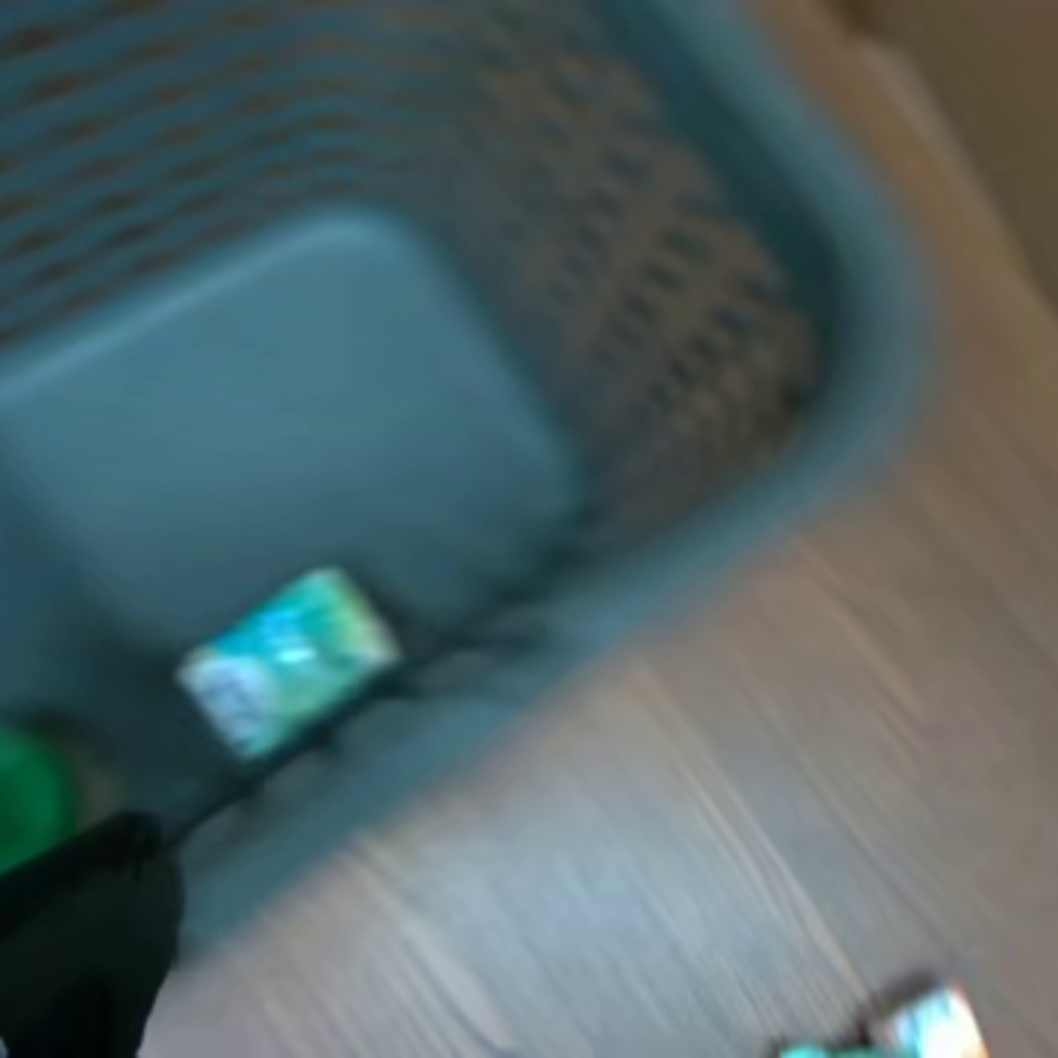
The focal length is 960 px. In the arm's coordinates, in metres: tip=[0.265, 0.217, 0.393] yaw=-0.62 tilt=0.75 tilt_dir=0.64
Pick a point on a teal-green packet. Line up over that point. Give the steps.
Teal-green packet: at (289, 662)
Where the gripper would land: (416, 794)
Error right in the picture ≈ -0.062 m
Error up in the picture ≈ 0.058 m
Picture right, in the arm's axes = (cos(yaw), sin(yaw)) = (cos(-0.62), sin(-0.62)) = (0.814, -0.581)
Picture up, in the arm's axes = (-sin(yaw), cos(yaw)) = (0.581, 0.814)
Move = error right × picture right + error up × picture up = -0.062 × (0.814, -0.581) + 0.058 × (0.581, 0.814) = (-0.017, 0.083) m
New position = tip + move = (0.265, 0.217) + (-0.017, 0.083) = (0.248, 0.300) m
Length of the move = √((-0.017)² + 0.083²) = 0.085 m
Lined up already (within 0.02 m)? 0.085 ≥ 0.02, so no
